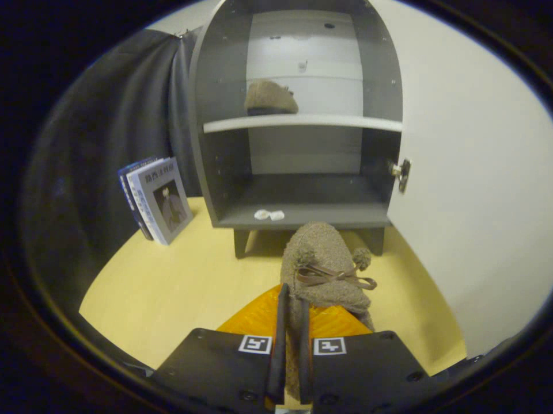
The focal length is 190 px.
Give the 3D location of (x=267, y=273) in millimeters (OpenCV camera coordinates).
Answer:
(-23, 168, 391)

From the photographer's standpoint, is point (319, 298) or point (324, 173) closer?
point (319, 298)

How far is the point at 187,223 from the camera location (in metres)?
0.610

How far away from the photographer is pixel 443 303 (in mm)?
225

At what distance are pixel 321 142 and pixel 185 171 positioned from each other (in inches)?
25.49

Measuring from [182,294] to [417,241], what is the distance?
1.541 feet

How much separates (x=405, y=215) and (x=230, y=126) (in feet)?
1.065

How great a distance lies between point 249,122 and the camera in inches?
10.31

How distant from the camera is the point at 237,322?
0.284ft

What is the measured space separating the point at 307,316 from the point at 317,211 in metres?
0.296

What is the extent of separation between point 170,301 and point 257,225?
0.948ft

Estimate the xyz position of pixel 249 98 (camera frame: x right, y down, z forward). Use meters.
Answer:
(-0.053, -0.208, 0.266)

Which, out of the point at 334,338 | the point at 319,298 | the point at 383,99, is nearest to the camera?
the point at 334,338

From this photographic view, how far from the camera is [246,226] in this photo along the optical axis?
1.178ft

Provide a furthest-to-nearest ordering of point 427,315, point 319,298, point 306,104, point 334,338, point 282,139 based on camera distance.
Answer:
point 282,139 > point 306,104 > point 427,315 > point 319,298 > point 334,338

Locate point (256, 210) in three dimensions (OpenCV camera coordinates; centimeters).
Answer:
(-4.2, 0.9, 39.3)

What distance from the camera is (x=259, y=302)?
114 millimetres

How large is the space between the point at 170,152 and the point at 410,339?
1.139 metres

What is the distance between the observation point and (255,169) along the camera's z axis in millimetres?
609

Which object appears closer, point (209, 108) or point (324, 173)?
point (209, 108)

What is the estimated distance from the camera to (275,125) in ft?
0.847

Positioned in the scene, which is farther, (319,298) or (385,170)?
(385,170)

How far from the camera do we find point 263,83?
25.0 cm
